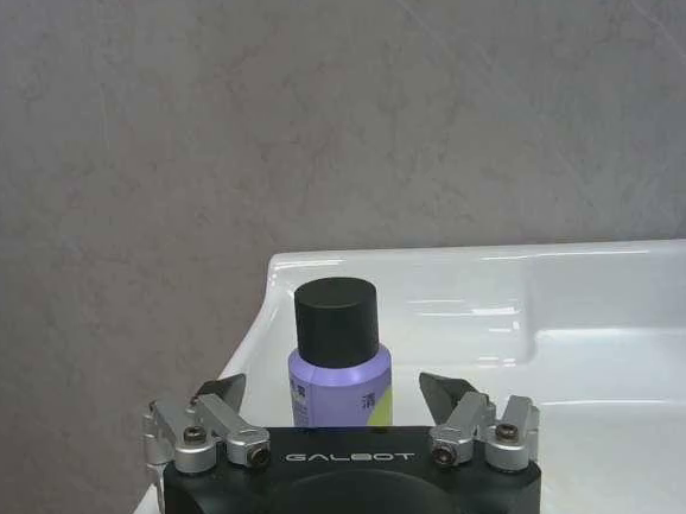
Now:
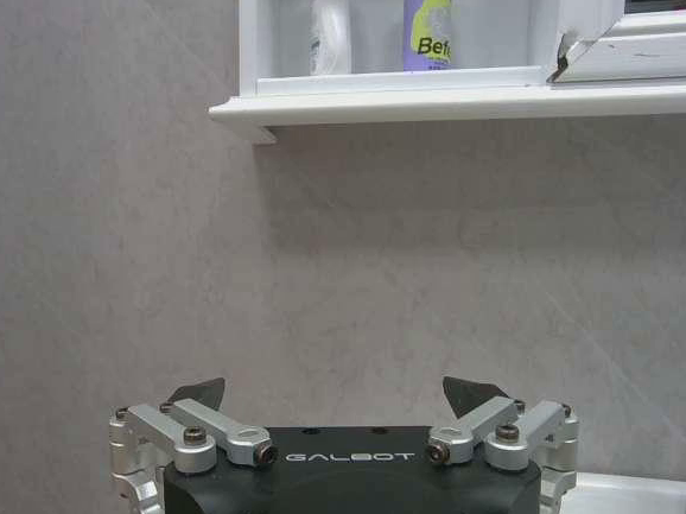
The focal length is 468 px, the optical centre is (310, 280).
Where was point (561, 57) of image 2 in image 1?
out of view
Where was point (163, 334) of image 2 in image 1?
[60, 121]
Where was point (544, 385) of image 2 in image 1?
[594, 123]
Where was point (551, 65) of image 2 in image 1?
out of view
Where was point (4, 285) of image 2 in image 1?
out of view
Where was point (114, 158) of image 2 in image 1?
out of view
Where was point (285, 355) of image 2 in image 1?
[228, 127]
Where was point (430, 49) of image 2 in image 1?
out of view
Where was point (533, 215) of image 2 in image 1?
out of view
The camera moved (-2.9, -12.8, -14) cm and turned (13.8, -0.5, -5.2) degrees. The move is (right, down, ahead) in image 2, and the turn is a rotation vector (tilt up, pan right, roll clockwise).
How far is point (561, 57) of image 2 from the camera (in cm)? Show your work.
In image 1: out of view, so can't triangulate
Depth ≈ 37.3 cm
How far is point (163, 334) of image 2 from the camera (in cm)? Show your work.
In image 1: (60, 121)
Lens distortion: small
Without the rotation = (60, 121) rotated by (-13.8, 0.5, 5.2) degrees = (88, 219)
Disparity in y = 219 − 334 = -115 px
Pixels from centre = 219 − 280 = -61 px
Depth = (focal length × move down − pixels from centre × move ahead) / disparity = (468 × (-12.8) − (-61) × (-14)) / (-115) = (-5990.4 − 854) / (-115) = -6844.4 / (-115) = 59.5 cm
